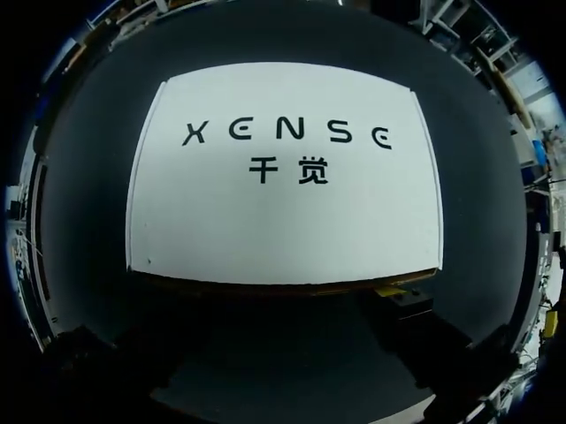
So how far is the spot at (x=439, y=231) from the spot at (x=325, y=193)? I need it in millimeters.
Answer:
87 mm
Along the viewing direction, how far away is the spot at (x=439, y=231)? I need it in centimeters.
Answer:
9.7 cm
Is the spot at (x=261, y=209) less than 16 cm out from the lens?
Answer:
yes
